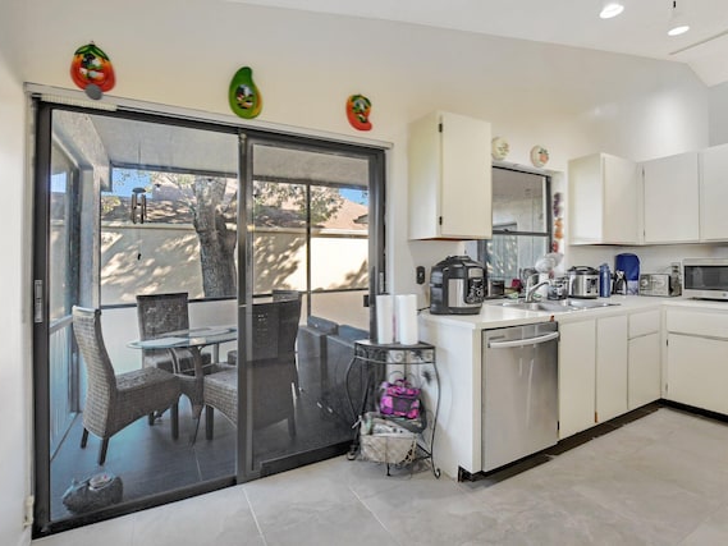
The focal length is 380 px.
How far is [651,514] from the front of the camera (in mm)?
1889

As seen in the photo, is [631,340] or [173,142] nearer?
[173,142]

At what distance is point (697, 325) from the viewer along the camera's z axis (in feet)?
9.95

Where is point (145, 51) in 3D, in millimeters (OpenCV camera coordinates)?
(-1075, -1089, 1903)

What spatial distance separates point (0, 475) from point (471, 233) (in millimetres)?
2598

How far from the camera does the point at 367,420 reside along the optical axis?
2.40 m

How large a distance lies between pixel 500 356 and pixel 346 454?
3.99 ft

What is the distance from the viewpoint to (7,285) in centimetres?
155

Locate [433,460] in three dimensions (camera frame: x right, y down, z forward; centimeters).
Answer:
(43, 118, 239)

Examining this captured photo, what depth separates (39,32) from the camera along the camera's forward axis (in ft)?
5.58

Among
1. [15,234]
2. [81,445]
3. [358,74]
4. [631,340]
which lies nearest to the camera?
[15,234]

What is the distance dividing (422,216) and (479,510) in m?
1.73

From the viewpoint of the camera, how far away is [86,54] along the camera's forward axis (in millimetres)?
1769

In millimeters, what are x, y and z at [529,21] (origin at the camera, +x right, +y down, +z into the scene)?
(1256, -1915, 2893)

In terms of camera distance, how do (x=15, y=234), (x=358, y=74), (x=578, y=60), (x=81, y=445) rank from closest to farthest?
(x=15, y=234) → (x=81, y=445) → (x=358, y=74) → (x=578, y=60)

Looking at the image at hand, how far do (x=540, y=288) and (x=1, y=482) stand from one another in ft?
11.5

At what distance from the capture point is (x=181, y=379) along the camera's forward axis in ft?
7.10

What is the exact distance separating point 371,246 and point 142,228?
1.39 m

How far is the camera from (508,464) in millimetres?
2374

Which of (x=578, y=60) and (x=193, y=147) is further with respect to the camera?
(x=578, y=60)

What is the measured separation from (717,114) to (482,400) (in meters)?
4.71

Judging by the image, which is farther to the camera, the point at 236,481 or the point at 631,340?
the point at 631,340

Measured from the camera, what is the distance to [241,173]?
2219 mm
